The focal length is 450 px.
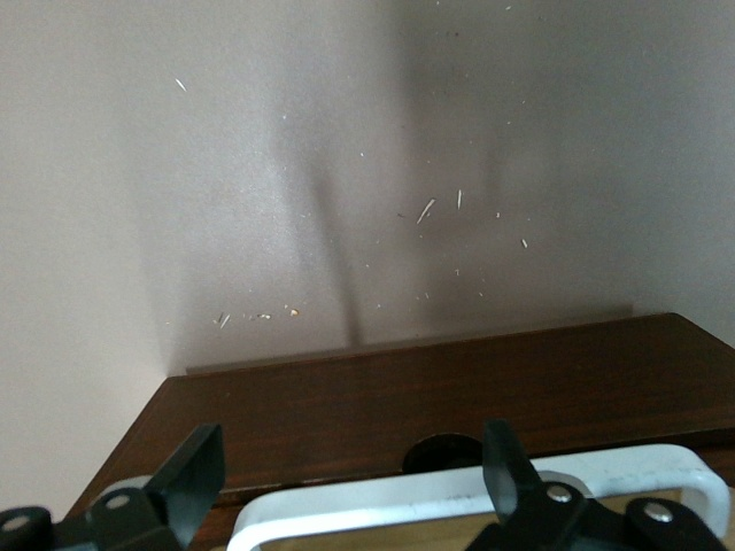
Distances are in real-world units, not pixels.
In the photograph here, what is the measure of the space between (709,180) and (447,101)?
16.6 centimetres

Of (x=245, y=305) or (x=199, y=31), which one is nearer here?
(x=199, y=31)

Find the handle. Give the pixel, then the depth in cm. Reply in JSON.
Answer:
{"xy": [458, 499], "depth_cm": 13.8}

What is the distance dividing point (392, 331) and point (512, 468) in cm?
17.4

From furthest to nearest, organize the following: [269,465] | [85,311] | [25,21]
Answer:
1. [85,311]
2. [25,21]
3. [269,465]

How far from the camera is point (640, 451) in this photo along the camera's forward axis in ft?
0.475

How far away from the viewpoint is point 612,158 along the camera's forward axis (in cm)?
25.8

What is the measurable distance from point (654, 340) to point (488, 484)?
0.584 ft

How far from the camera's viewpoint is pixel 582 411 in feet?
0.695

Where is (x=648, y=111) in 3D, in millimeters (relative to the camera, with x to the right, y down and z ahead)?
(156, -95, 249)

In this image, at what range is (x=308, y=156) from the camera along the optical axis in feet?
0.828

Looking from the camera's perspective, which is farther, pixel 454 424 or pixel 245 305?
pixel 245 305

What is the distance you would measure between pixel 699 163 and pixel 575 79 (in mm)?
93

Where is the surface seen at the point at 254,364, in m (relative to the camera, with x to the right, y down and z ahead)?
(-0.078, 0.056, 0.299)

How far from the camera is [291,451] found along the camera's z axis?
8.30 inches

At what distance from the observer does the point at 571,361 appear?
0.831 ft

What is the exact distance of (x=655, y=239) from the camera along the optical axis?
0.275 metres

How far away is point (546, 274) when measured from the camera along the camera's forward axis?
282 millimetres
